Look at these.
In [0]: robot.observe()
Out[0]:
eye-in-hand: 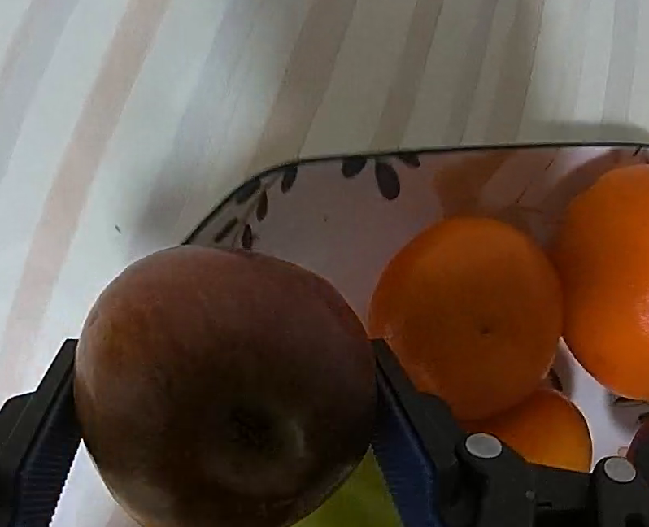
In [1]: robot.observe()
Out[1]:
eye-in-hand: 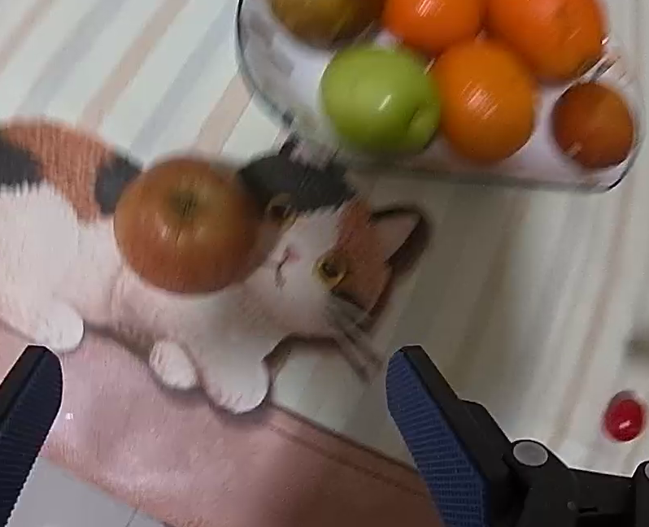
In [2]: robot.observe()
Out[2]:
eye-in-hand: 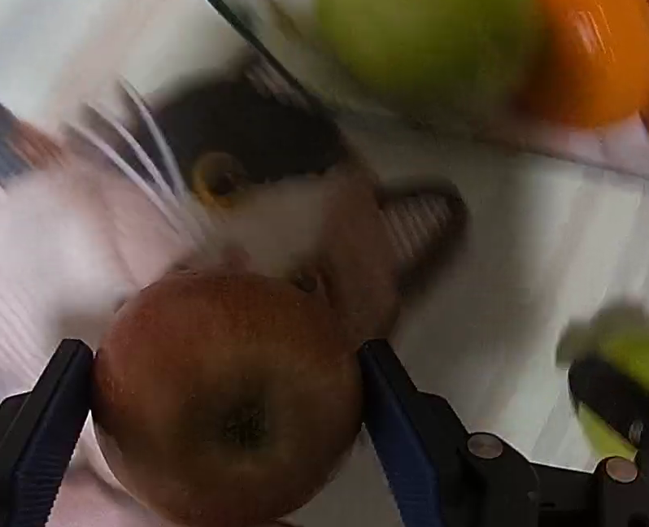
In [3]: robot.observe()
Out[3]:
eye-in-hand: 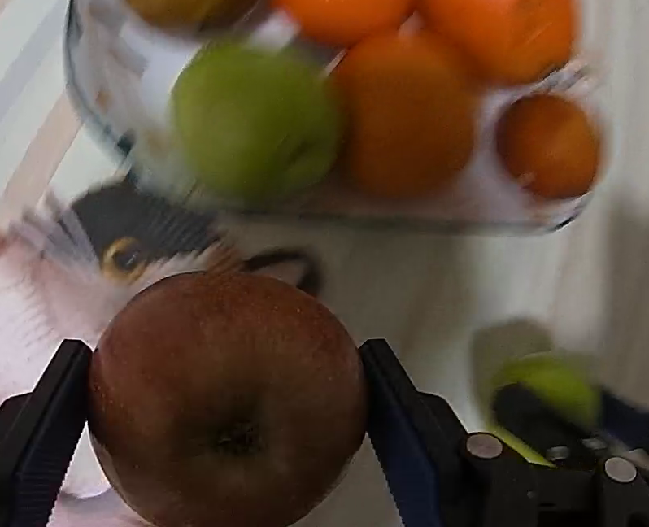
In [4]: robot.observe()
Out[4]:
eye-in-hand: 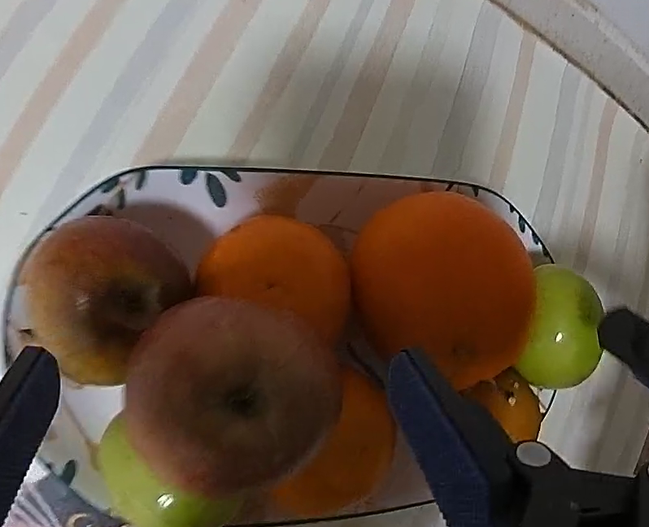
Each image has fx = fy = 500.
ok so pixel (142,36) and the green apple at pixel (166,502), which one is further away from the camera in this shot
pixel (142,36)
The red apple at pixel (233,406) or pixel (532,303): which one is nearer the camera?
red apple at pixel (233,406)
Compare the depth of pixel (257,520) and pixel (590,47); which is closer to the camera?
pixel (257,520)
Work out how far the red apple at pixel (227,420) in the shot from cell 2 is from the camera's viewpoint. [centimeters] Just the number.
8.3
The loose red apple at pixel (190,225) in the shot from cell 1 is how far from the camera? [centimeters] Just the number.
18.4
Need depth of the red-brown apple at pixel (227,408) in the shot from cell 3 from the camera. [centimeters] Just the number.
8.4
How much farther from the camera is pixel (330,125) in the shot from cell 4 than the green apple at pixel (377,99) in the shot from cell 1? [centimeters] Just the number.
4.5
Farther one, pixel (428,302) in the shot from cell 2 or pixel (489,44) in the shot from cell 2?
pixel (428,302) in the shot from cell 2
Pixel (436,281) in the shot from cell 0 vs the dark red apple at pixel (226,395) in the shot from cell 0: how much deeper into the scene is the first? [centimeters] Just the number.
5.5
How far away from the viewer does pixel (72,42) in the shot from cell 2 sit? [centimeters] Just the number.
12.3
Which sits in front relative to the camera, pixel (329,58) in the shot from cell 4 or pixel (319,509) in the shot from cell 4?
pixel (319,509) in the shot from cell 4
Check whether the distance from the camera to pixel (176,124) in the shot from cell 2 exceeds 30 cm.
No.
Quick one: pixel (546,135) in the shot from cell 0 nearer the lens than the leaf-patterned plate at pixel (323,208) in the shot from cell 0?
No.
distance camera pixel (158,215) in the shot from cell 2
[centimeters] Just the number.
13.6
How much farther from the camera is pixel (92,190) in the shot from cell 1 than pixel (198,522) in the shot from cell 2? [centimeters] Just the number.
14.8
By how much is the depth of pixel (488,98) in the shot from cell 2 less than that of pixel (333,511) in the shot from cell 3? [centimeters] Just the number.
9.6
